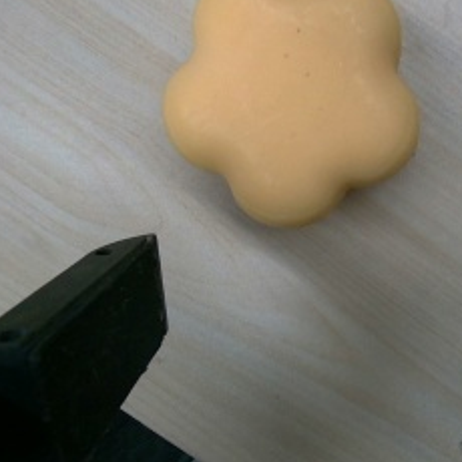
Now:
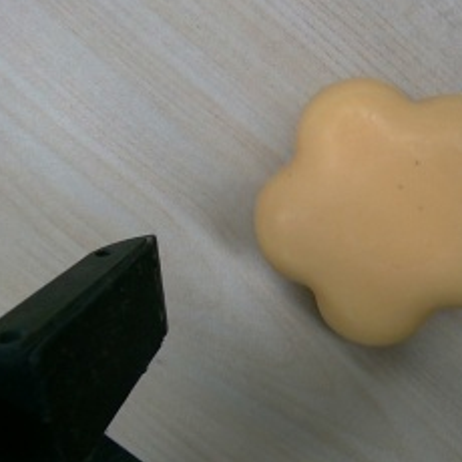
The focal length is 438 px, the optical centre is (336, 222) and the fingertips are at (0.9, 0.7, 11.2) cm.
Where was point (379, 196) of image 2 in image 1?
[267, 66]
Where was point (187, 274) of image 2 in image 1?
[128, 201]
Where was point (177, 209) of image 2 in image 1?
[112, 139]
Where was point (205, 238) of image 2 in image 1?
[141, 163]
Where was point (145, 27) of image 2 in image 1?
out of view
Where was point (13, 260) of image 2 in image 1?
out of view
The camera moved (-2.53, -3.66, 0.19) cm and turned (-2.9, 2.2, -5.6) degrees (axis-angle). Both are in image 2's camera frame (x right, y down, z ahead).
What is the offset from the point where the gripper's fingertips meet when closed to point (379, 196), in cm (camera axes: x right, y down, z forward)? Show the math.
Same point in image 1: (267, 66)
Lens distortion: small
With the camera's turn undone = (267, 66) rotated by (2.9, -2.2, 5.6) degrees = (265, 32)
Parallax in y = 32 − 196 = -164 px
Pixels from centre = 32 − 222 = -190 px
Depth = (focal length × move down − pixels from centre × move ahead) / parallax = (438 × (-3.66) − (-190) × 0.19) / (-164) = (-1603.08 − (-36.1)) / (-164) = -1566.98 / (-164) = 9.6 cm
Right of the camera = (x − centre x) × depth / focal length = (379 − 336) × 9.6 / 438 = 0.9 cm
Down from the camera = (y − centre y) × depth / focal length = (196 − 222) × 9.6 / 438 = -0.6 cm
From the fingertips = (right, down, depth) − fingertips = (0.9, -0.6, 9.6) − (0.9, 0.7, 11.2) = (0.0, -1.3, -1.6) cm
Is that point where the fingertips would close? maybe
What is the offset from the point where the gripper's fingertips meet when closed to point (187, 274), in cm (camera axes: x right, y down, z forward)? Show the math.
Same point in image 1: (128, 201)
Lens distortion: small
With the camera's turn undone = (128, 201) rotated by (2.9, -2.2, 5.6) degrees = (110, 157)
Parallax in y = 157 − 274 = -117 px
Pixels from centre = 157 − 222 = -65 px
Depth = (focal length × move down − pixels from centre × move ahead) / parallax = (438 × (-3.66) − (-65) × 0.19) / (-117) = (-1603.08 − (-12.35)) / (-117) = -1590.73 / (-117) = 13.6 cm
Right of the camera = (x − centre x) × depth / focal length = (187 − 336) × 13.6 / 438 = -4.6 cm
Down from the camera = (y − centre y) × depth / focal length = (274 − 222) × 13.6 / 438 = 1.6 cm
From the fingertips = (right, down, depth) − fingertips = (-4.6, 1.6, 13.6) − (0.9, 0.7, 11.2) = (-5.5, 0.9, 2.4) cm
Is that point where the fingertips would close? no
